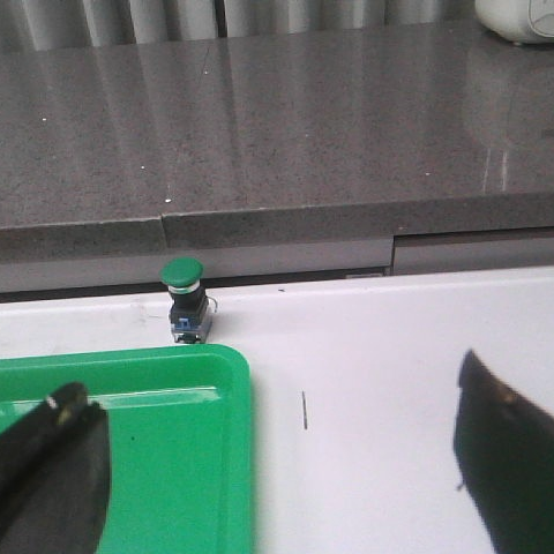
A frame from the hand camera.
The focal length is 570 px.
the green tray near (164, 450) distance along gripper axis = 25 cm.
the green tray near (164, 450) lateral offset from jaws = Left 8 cm.
